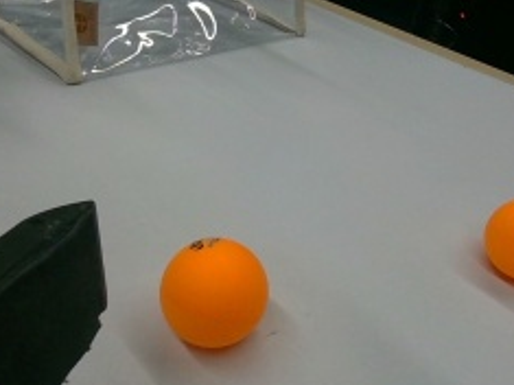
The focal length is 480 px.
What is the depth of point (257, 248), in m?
0.23
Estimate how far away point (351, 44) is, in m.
0.49
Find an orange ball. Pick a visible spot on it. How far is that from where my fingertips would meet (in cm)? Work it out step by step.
Where the fingertips would meet: at (329, 226), depth: about 11.2 cm
Orange ball: at (213, 281), depth: about 16.3 cm
Forward = object depth - fingertip depth = 16.3 - 11.2 = 5.1 cm
Right of the fingertips: about -3.6 cm
Down from the fingertips: about 2.3 cm
Total distance = sqrt(forward^2 + right^2 + down^2) = sqrt(5.1^2 + (-3.6)^2 + 2.3^2) = 6.7 cm
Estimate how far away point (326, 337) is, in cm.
19.3
